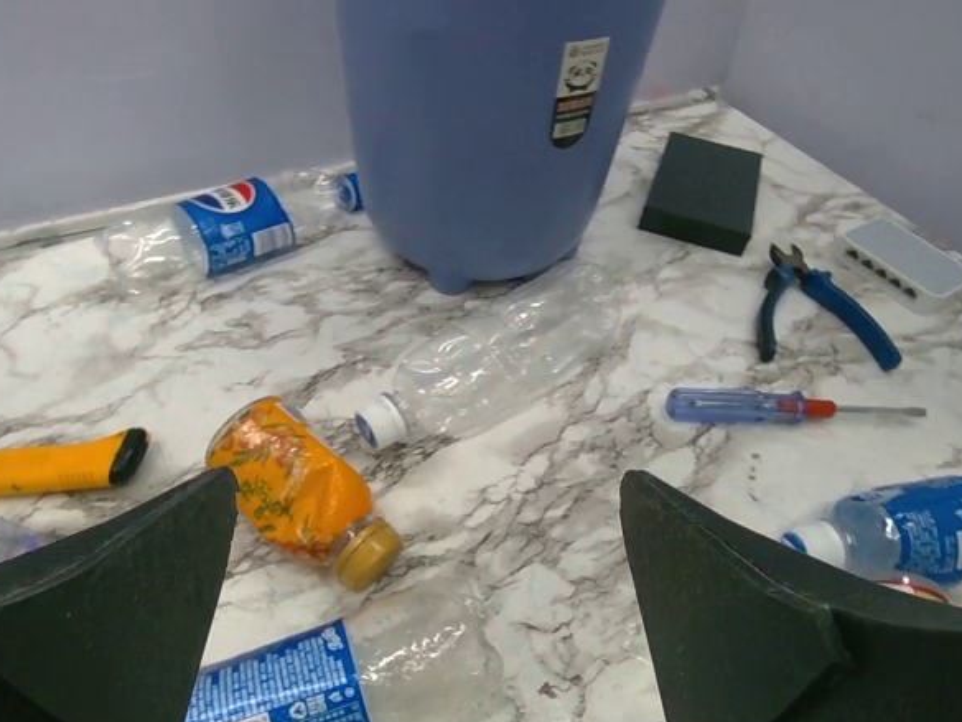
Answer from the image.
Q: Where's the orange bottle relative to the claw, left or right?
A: left
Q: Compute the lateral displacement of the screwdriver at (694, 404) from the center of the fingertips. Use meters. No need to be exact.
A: right: 0.18
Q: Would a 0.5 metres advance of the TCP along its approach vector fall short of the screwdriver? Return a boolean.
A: false
